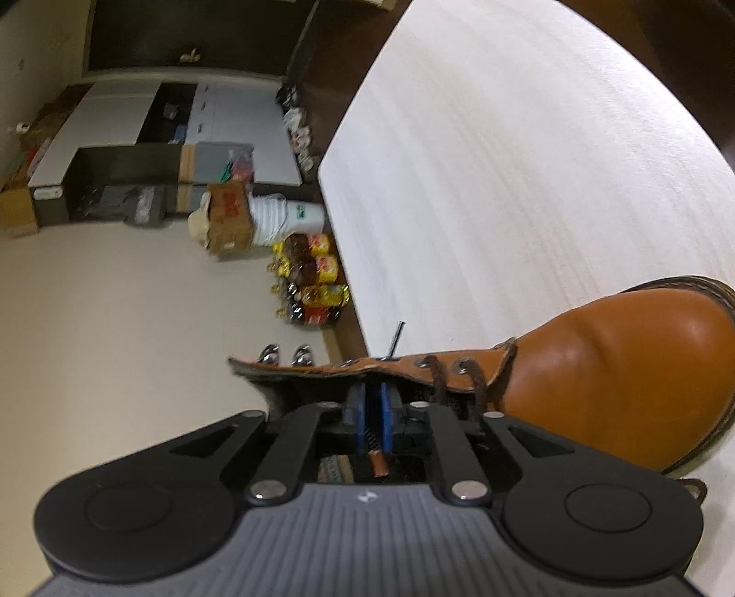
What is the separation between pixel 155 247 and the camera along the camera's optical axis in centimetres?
193.1

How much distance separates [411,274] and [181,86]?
3.759m

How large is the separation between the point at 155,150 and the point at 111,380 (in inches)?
64.80

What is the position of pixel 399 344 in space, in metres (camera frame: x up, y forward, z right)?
(-0.024, 0.281, 0.022)

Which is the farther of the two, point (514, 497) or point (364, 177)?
point (364, 177)

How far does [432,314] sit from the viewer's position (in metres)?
0.244

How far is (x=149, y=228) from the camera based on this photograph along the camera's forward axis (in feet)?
6.464

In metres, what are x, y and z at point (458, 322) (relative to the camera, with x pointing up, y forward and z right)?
(-0.004, 0.225, 0.057)

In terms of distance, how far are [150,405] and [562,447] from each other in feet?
6.251

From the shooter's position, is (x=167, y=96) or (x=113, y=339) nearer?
(x=113, y=339)

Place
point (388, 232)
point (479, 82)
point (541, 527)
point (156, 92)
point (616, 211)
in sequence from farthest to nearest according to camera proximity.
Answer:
1. point (156, 92)
2. point (388, 232)
3. point (479, 82)
4. point (616, 211)
5. point (541, 527)

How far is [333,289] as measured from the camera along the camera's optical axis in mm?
1936

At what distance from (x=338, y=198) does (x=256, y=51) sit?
3.548 meters

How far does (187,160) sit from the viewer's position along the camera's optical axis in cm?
210.4

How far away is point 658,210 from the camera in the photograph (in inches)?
4.35

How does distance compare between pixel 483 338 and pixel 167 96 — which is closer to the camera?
pixel 483 338

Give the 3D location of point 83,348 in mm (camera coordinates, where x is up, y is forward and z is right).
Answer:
(-186, 1421, -1632)

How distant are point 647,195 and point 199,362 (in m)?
1.966

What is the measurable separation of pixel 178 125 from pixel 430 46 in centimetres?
352.7

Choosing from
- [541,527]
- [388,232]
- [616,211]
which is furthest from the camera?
[388,232]

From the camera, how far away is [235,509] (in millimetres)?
48

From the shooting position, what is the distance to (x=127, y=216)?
1856mm

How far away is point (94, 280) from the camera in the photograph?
5.330ft
